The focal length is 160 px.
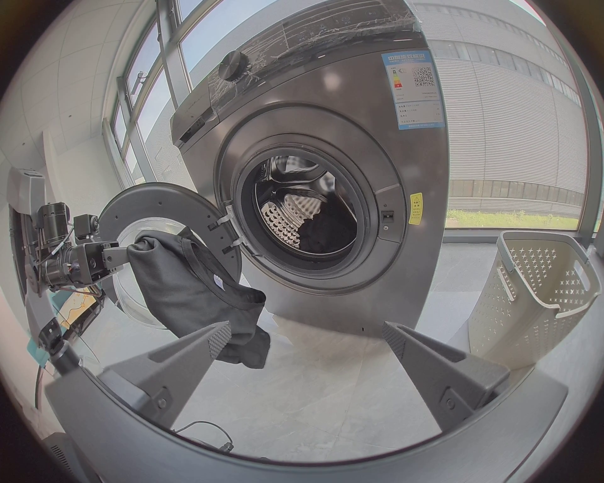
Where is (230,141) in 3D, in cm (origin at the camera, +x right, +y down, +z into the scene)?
(-14.7, -20.4, 28.5)

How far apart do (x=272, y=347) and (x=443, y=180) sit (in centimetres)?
71.0

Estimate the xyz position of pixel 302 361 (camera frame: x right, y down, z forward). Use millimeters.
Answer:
(1, 419, 492)

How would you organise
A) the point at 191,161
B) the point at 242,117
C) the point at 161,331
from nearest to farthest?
the point at 242,117
the point at 191,161
the point at 161,331

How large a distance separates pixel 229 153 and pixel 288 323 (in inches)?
25.28

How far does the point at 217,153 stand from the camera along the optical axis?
312 mm

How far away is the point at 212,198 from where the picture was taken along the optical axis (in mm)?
407

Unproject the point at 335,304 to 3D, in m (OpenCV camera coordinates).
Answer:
(0.096, 0.182, 0.452)

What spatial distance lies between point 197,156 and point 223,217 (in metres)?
0.174

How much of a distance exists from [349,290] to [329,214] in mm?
224

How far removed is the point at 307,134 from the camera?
230mm

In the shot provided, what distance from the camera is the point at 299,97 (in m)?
0.194

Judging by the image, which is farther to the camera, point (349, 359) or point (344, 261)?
point (349, 359)

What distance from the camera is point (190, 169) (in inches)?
14.84

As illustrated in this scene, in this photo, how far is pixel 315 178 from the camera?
561 mm

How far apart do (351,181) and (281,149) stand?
0.433 feet

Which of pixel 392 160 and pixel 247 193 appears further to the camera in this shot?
pixel 247 193

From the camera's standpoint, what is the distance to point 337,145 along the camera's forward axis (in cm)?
22.5

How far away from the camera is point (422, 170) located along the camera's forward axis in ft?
0.616

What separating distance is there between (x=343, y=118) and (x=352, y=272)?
0.984 feet

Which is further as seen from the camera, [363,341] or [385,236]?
[363,341]

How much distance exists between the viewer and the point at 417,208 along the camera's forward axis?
219mm

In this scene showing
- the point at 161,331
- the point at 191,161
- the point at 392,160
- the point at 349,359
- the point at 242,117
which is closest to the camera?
the point at 392,160
